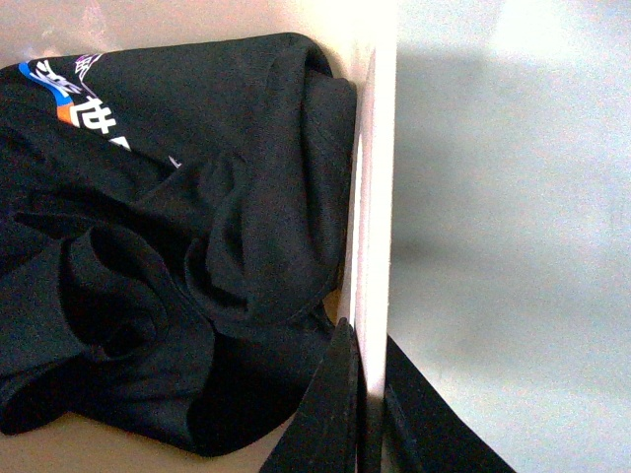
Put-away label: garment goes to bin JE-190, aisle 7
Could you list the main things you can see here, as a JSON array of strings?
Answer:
["crumpled cloth with a printed design", "pale upright edge or divider", "dark gripper tip", "plain pale surface"]
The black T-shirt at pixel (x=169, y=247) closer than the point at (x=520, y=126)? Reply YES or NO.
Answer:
YES
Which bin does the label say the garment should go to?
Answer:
The label says the garment should go to bin JE-190.
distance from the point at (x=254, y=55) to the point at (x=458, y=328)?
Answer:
267 mm
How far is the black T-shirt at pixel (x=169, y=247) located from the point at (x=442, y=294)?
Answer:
224 mm
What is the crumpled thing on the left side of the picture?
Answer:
It is a piece of fabric that looks like a garment with a printed design.
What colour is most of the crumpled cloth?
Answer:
Black.
